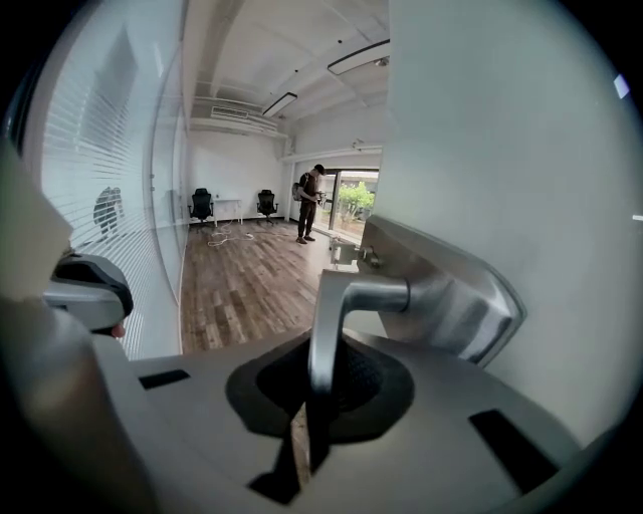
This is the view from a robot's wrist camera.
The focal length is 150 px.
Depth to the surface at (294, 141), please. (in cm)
Looks like 435.8 cm.
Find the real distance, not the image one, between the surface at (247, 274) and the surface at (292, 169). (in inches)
I'd say 159.8 in.
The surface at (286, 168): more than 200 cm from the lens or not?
Yes
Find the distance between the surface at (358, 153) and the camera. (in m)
Its depth is about 2.840 m.
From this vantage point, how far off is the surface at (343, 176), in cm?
Estimated at 383.7 cm.
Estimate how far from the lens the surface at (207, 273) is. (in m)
Estimated at 1.872 m.
